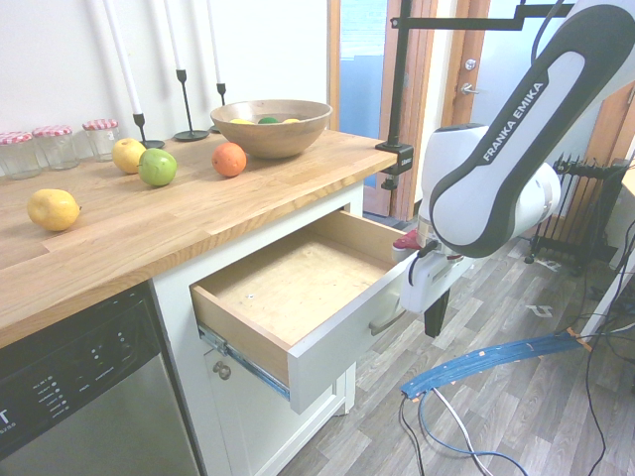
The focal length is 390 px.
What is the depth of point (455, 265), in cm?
61.4
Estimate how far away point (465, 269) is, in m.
0.654
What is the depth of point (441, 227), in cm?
44.2
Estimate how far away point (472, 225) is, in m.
0.411
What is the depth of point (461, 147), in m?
0.500
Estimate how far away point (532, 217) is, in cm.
43.8
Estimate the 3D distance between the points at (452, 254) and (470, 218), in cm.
15.8
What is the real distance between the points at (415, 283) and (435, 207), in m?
0.136
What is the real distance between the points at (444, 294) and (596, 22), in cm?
40.9
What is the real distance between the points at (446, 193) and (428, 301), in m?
0.198
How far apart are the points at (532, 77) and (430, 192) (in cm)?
20.7
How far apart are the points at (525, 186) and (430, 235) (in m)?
0.185
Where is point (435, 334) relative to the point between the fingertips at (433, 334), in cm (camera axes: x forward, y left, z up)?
-1.4, 0.1, 0.3
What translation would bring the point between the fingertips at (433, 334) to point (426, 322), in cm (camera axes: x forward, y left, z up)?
-1.3, 1.6, 2.3
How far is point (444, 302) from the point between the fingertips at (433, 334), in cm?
6.6
